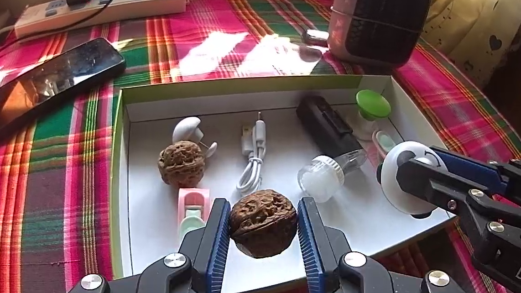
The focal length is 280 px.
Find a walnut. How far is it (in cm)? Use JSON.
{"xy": [261, 227], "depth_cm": 10.4}
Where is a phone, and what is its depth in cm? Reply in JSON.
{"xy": [52, 84], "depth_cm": 20.6}
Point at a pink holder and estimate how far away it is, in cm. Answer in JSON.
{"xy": [192, 212], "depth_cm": 14.6}
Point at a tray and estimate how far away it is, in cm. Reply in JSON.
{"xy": [372, 81], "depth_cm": 24.8}
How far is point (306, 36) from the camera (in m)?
0.341
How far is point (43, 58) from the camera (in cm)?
24.9
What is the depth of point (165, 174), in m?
0.158
